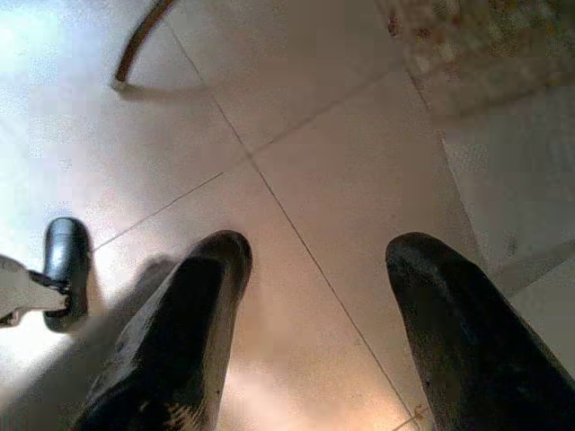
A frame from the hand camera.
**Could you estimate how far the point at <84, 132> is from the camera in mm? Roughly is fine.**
608

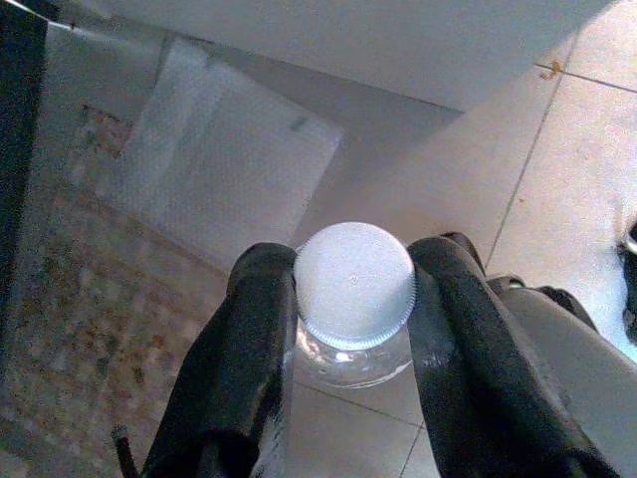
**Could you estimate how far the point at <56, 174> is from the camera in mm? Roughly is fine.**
742

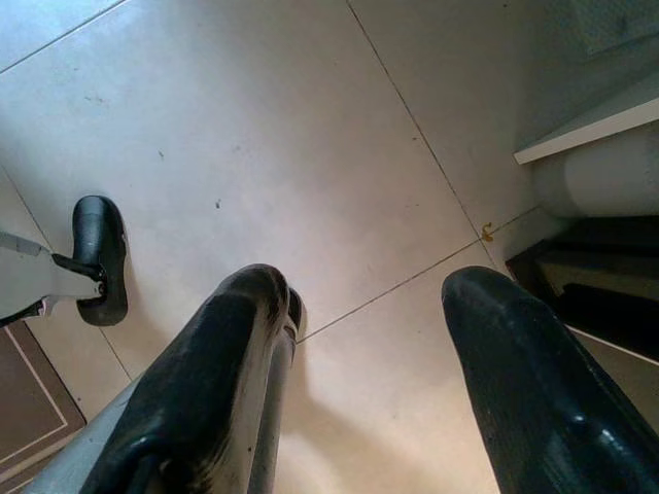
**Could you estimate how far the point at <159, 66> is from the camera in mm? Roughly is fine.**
612

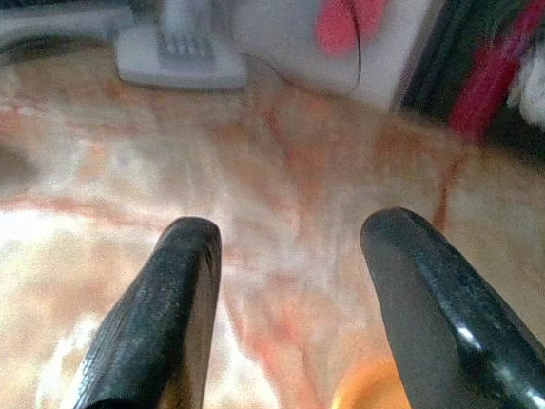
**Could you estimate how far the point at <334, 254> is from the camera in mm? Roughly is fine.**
422

